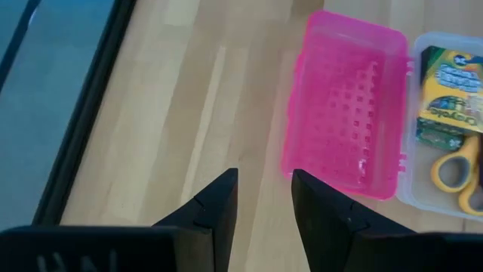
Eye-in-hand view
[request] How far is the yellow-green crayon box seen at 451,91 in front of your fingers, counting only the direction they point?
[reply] 7.5 inches
